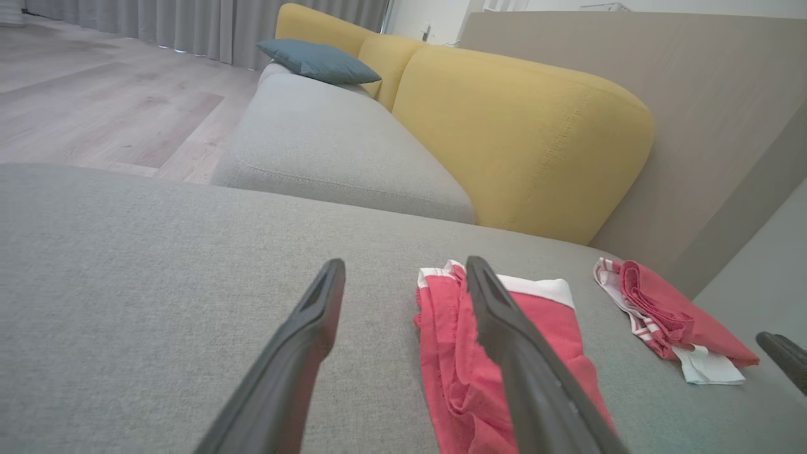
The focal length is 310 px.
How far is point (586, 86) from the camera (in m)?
0.612
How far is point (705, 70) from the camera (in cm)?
64.1
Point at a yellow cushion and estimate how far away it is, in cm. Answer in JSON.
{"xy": [536, 131], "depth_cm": 65.7}
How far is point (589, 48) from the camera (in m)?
0.925
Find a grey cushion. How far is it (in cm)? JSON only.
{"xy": [323, 149], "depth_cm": 63.7}
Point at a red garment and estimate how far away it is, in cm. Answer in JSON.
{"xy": [466, 398], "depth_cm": 18.7}
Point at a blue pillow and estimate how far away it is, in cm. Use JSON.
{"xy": [318, 62], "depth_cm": 145.8}
